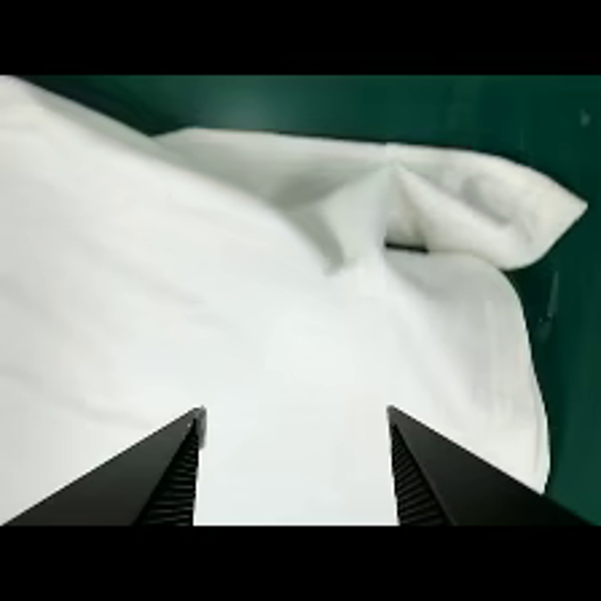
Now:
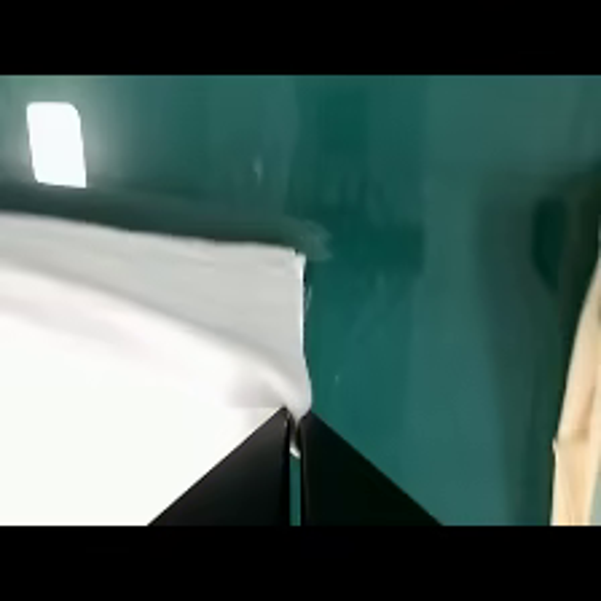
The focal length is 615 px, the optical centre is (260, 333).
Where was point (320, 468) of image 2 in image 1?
on the gripper
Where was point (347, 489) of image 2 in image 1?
on the gripper
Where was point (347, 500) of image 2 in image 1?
on the gripper
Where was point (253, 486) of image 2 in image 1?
on the gripper
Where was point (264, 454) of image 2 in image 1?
on the gripper
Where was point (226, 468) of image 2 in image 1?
on the gripper
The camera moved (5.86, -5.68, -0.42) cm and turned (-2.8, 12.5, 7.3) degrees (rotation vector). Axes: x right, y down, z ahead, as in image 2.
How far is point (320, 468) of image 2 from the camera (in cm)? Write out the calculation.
Same point in image 1: it moves with the camera, so can't triangulate
Depth by eye: about 12.7 cm
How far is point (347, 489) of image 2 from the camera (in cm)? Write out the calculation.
Same point in image 1: it moves with the camera, so can't triangulate
Depth by eye: about 11.5 cm
